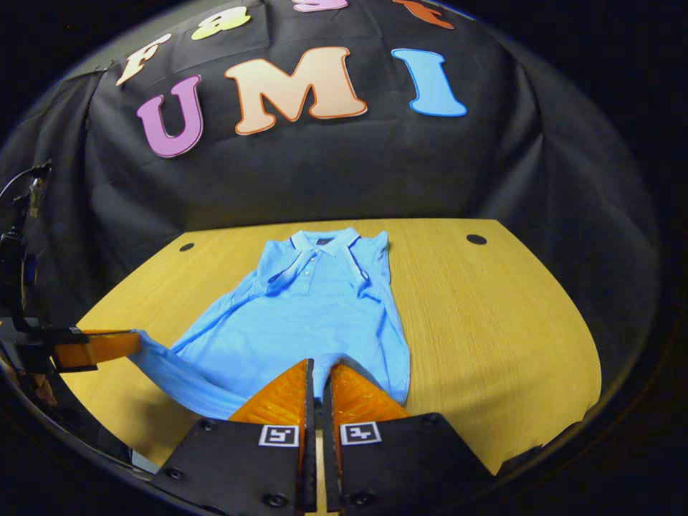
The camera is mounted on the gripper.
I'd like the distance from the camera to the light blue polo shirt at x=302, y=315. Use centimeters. Roughly 33.9 centimeters.
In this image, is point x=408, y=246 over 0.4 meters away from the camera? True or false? true
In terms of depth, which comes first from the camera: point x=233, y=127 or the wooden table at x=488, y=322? I'd say the wooden table at x=488, y=322.
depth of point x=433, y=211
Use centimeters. About 63.9 centimeters.
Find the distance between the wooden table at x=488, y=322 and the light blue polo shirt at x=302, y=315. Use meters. approx 0.294 meters
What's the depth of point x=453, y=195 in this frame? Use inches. Point x=453, y=195 sits about 23.9 inches away.
